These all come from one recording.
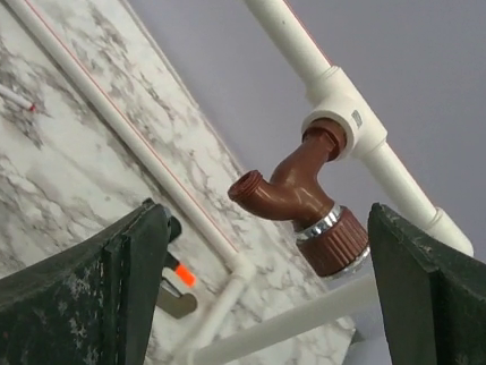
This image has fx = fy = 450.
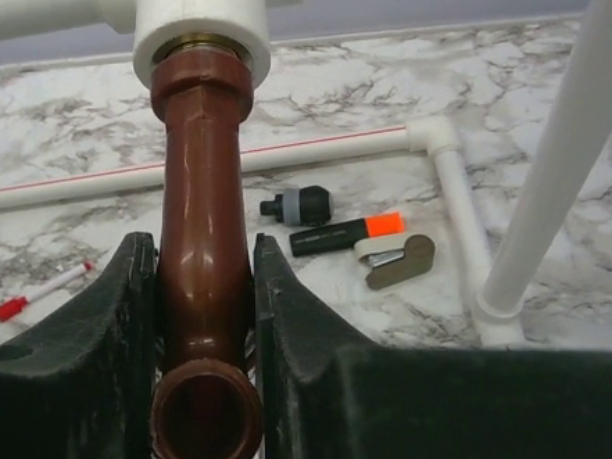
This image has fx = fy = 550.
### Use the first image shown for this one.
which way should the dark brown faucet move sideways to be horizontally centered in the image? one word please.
left

